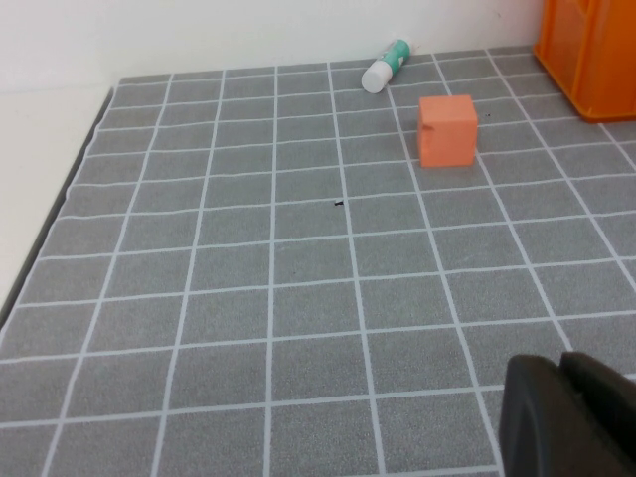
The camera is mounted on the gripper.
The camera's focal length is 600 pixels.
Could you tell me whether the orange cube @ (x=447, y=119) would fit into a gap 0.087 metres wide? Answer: yes
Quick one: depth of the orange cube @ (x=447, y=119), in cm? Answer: 41.2
